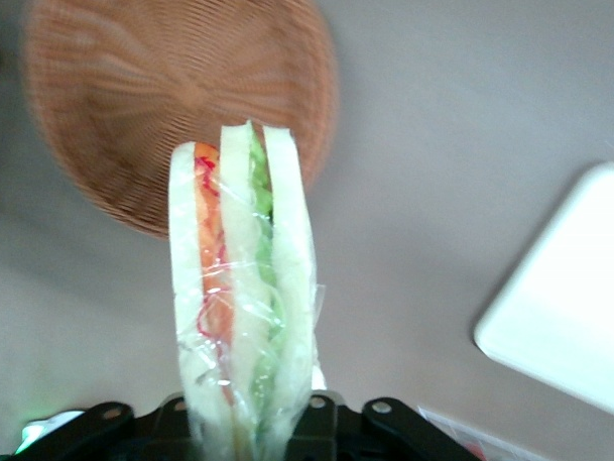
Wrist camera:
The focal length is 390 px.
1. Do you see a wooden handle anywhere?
no
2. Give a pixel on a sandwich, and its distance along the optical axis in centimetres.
(x=242, y=295), 11.2 centimeters
